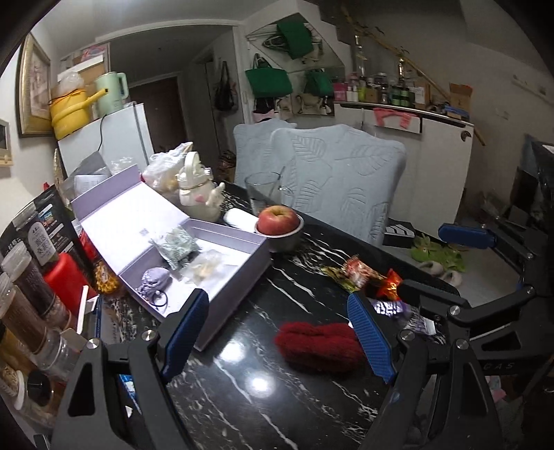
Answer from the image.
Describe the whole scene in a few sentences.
A black gripper reaches over a dark, marble-patterned table cluttered with an open box, a bowl holding an apple, jars, crinkly wrappers and a fuzzy dark red item. Chairs with pale grey covers stand at the far side of the table. Behind them are a white cabinet with bottles on top, green bags hanging on the wall and a doorway.

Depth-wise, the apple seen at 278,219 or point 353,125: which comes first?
apple seen at 278,219

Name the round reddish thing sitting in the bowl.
An apple

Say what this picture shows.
A black gripper is held over a cluttered dark table in a home, with covered chairs and a white cabinet behind it.

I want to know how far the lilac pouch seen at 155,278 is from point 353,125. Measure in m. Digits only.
1.732

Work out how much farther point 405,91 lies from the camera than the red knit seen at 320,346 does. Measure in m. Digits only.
0.854

